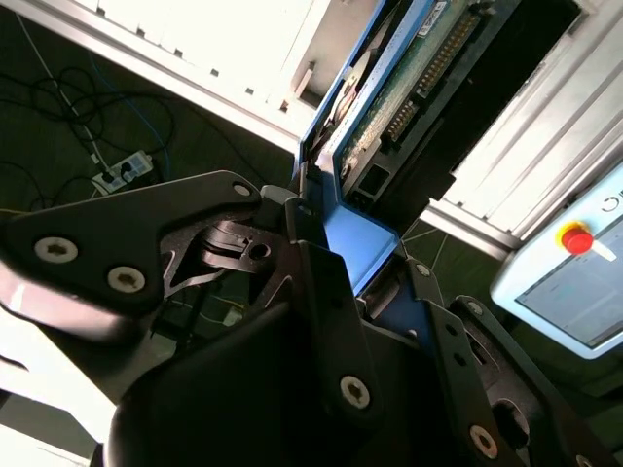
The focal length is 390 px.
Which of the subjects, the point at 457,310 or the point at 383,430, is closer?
the point at 383,430

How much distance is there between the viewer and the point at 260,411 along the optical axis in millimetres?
62

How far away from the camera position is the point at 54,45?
1.15 meters

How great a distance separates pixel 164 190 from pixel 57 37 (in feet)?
4.55

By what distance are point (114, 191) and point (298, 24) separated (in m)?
1.22

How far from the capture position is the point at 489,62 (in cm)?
10.6

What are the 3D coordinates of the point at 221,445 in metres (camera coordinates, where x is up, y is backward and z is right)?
(-0.031, -0.055, -0.013)

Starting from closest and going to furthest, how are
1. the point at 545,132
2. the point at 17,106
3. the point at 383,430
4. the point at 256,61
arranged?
the point at 383,430
the point at 256,61
the point at 545,132
the point at 17,106

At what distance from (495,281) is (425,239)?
39.62 inches

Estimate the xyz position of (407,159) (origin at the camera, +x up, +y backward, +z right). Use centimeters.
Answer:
(2.3, -12.2, 3.1)

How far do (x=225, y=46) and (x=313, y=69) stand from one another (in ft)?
0.30

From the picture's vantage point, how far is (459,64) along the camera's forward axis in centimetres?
11.0

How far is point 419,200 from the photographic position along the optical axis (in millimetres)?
127

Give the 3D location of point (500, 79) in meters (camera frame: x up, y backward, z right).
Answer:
(0.043, -0.107, 0.054)

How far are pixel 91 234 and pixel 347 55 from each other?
1.176 feet

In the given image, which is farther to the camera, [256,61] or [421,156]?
[256,61]

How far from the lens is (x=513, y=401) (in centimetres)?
10.1

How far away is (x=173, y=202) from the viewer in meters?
0.09

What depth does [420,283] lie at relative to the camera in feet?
0.39

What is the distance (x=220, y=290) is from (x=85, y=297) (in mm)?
1537

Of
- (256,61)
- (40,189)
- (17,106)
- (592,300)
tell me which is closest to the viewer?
(256,61)

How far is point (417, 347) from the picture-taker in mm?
95

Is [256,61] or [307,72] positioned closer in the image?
[307,72]
